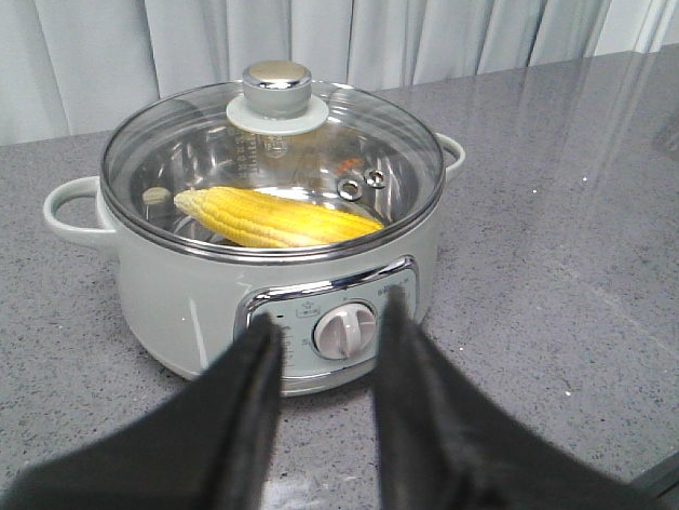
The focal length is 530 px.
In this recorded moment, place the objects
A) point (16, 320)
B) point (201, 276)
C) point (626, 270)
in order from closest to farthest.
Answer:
point (201, 276), point (16, 320), point (626, 270)

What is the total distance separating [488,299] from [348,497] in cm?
21.6

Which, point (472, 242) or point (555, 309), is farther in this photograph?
point (472, 242)

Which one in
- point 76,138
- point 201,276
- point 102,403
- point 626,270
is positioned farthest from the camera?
point 76,138

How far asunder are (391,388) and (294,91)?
0.862ft

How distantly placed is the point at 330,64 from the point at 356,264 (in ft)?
1.848

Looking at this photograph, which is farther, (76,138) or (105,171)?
(76,138)

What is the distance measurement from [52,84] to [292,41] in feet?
1.021

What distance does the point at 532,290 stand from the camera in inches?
18.85

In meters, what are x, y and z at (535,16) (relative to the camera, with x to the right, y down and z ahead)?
(0.343, -0.416, 0.915)

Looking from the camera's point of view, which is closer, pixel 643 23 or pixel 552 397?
pixel 552 397

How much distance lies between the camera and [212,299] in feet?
0.990

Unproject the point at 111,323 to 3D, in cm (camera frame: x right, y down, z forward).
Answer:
(-18.0, 5.4, 42.3)

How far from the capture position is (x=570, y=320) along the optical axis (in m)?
0.451

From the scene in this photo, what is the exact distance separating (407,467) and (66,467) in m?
0.052

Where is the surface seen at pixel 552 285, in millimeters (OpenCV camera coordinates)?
(193, 28, 485)

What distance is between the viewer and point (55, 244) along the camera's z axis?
49.7cm

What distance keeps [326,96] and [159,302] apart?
232 mm

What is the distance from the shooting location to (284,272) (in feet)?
0.952

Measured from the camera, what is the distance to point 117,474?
62mm

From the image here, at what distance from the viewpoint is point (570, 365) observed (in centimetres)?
41.2

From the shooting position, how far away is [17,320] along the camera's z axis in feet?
1.384

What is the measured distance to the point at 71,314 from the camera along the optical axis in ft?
1.410
